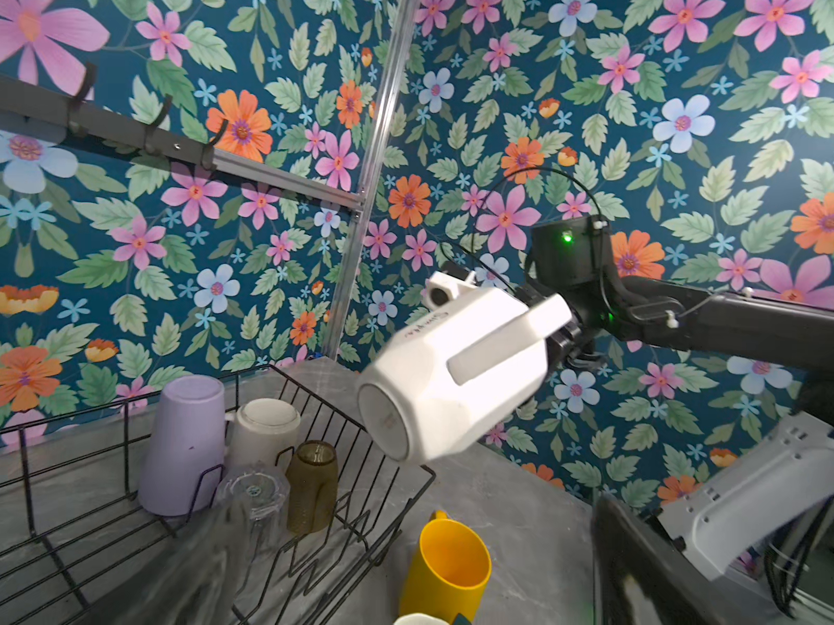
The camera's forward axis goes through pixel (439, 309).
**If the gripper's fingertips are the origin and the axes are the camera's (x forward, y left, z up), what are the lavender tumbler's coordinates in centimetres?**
28.8, 25.6, -8.6

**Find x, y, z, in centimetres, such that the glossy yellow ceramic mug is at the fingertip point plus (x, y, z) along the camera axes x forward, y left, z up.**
24.5, -2.3, -20.5

